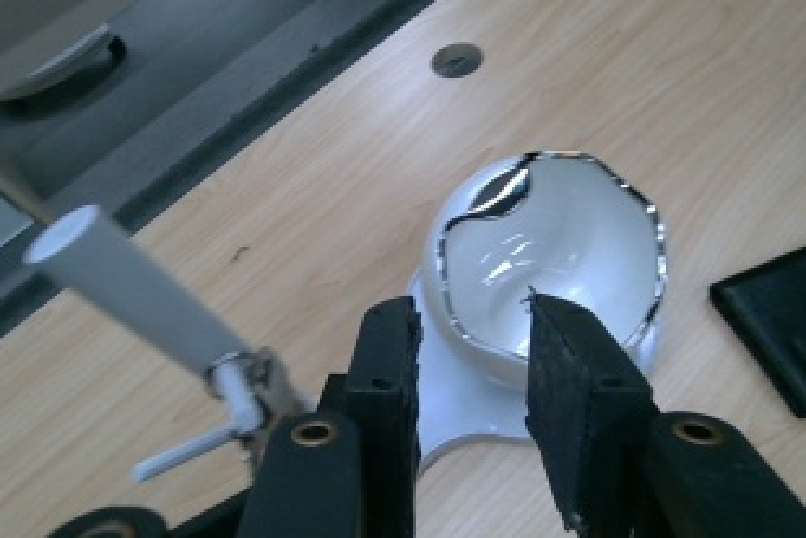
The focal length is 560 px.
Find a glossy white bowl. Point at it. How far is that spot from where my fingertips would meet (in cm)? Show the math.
Where the fingertips would meet: at (467, 344), depth ≈ 11.2 cm
Glossy white bowl: at (547, 227), depth ≈ 36.4 cm
Forward = object depth − fingertip depth = 36.4 − 11.2 = 25.2 cm
Right of the fingertips ≈ 7.6 cm
Down from the fingertips ≈ -6.1 cm
Total distance = √(forward² + right² + down²) = √(25.2² + 7.6² + (-6.1)²) = 27.0 cm
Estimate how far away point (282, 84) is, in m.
1.392
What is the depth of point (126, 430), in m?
0.395
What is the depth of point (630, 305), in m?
0.322
